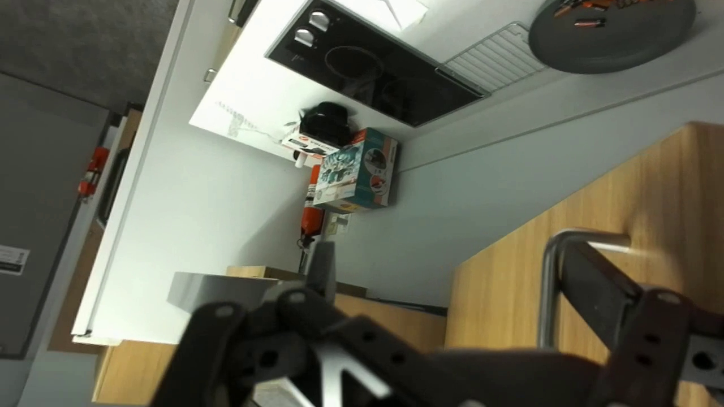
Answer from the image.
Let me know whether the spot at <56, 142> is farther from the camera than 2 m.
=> Yes.
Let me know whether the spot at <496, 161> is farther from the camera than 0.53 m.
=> Yes.
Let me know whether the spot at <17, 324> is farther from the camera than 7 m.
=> No.
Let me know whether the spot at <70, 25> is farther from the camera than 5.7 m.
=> No.
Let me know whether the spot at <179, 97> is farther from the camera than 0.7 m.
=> Yes.
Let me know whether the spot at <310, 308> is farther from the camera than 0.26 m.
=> No.
